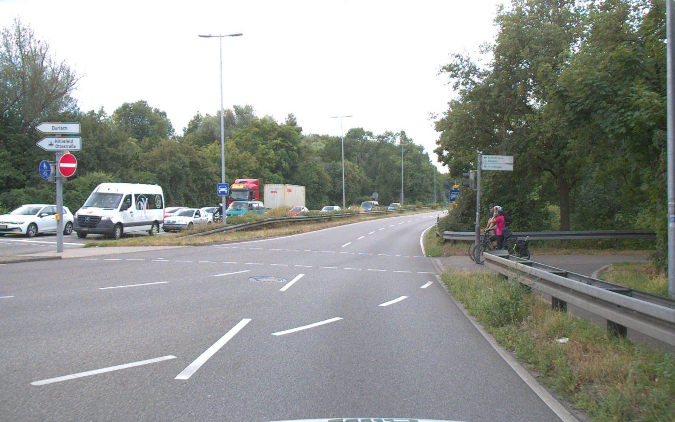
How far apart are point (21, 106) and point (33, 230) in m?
35.3

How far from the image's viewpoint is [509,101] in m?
25.3

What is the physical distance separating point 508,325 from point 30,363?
5.44 m

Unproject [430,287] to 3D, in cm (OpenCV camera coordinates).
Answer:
(191, 166, 1241)

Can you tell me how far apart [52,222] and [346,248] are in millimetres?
14675

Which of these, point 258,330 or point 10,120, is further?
point 10,120

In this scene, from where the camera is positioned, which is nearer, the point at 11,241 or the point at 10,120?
the point at 11,241

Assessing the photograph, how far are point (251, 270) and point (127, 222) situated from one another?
15687 mm

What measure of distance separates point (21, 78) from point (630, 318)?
60311 mm

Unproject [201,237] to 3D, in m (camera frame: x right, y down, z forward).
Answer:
(-6.45, 1.29, 25.79)

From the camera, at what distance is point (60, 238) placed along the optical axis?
2650 centimetres

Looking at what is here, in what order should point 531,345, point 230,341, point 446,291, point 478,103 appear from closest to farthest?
1. point 531,345
2. point 230,341
3. point 446,291
4. point 478,103

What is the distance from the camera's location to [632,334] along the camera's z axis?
249 inches

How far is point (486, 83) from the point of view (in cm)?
2228

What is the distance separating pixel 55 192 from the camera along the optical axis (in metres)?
48.0

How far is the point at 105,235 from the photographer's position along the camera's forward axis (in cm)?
2655

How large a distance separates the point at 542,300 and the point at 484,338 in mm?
2397

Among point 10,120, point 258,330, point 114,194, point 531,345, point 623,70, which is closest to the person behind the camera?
point 531,345

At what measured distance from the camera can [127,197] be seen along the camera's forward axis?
90.8ft

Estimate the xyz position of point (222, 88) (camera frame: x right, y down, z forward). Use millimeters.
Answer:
(-6372, -5959, 29903)

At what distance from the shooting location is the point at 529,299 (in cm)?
921

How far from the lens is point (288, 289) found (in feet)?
37.0

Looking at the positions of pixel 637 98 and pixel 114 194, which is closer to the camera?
pixel 637 98
